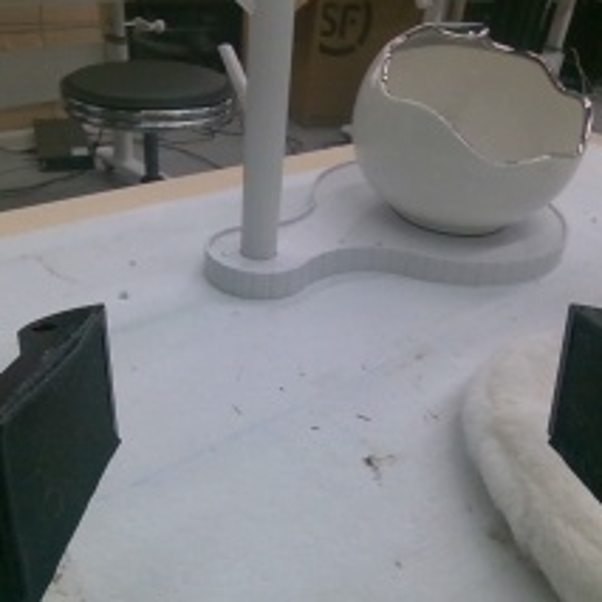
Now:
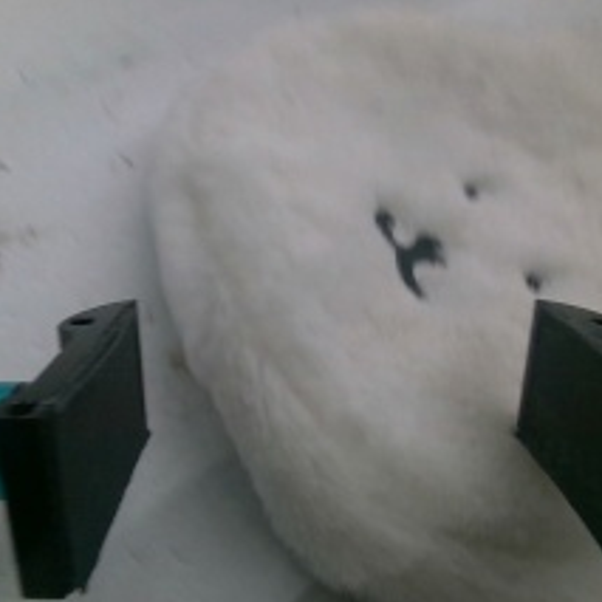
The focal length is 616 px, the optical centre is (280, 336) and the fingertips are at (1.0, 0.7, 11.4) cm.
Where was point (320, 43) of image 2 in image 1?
[551, 349]
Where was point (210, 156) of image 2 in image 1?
[506, 415]
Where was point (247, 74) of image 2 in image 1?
[515, 369]
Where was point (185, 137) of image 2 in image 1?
[485, 404]
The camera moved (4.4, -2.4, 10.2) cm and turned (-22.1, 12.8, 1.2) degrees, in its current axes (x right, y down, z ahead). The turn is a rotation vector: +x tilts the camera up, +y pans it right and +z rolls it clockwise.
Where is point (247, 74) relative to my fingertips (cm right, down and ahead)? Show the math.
Match in image 1: (515, 369)
Lens distortion: small
With the camera's turn undone = (515, 369) rotated by (22.1, -12.8, -1.2) degrees = (373, 124)
Shift in x = 373 - 247 = 126 px
Pixels from centre = 373 - 280 = 93 px
Depth = (focal length × move right - pixels from centre × move ahead) / shift = (616 × 4.4 - 93 × 10.2) / 126 = (2710.4 - 948.6) / 126 = 1761.8 / 126 = 14.0 cm
Right of the camera = (x - centre x) × depth / focal length = (247 - 280) × 14.0 / 616 = -0.8 cm
Down from the camera = (y - centre y) × depth / focal length = (74 - 336) × 14.0 / 616 = -6.0 cm
Offset = (right, down, depth) - fingertips = (-0.8, -6.0, 14.0) - (1.0, 0.7, 11.4) = (-1.8, -6.7, 2.6) cm
Between the fingers? no
